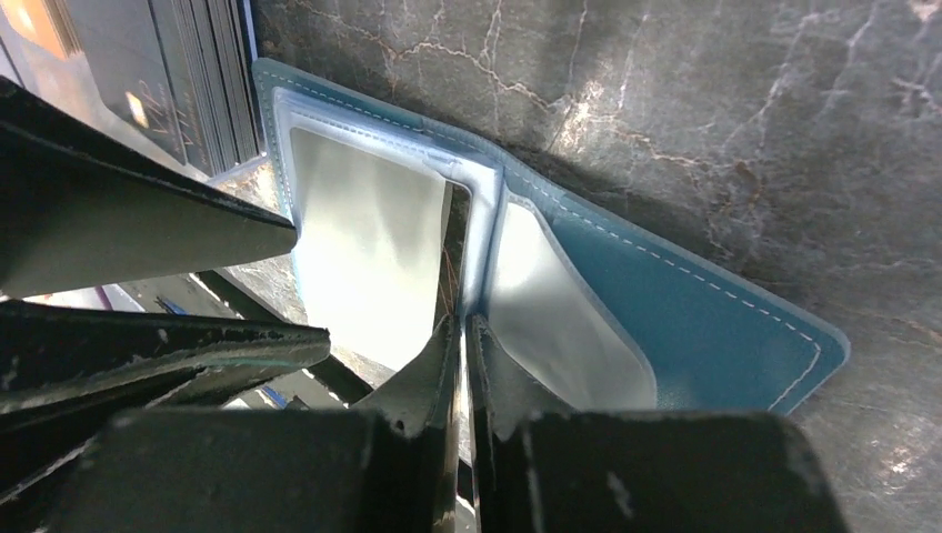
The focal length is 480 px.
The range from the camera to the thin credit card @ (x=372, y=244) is fifteen centimetres.
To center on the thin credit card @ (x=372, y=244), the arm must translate left.
